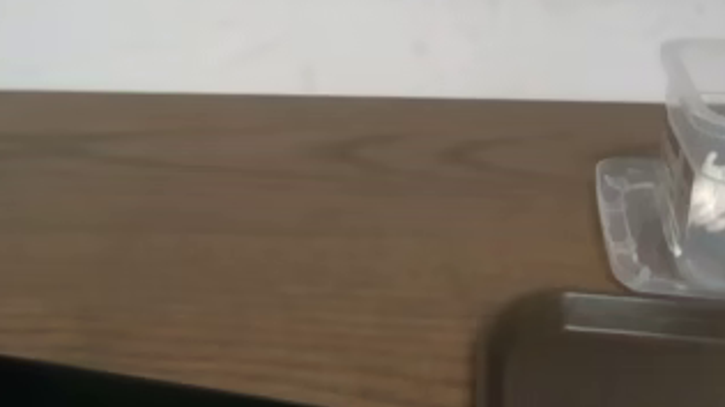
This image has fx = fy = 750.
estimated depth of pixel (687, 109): 0.36 metres.
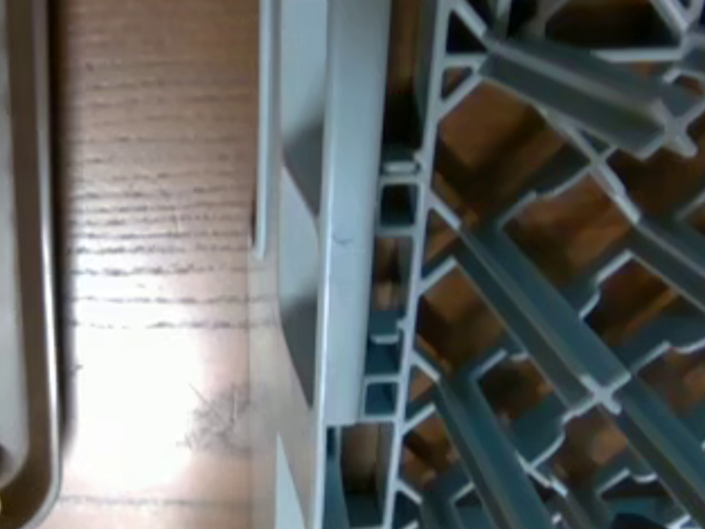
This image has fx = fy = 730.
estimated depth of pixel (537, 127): 0.22 metres.
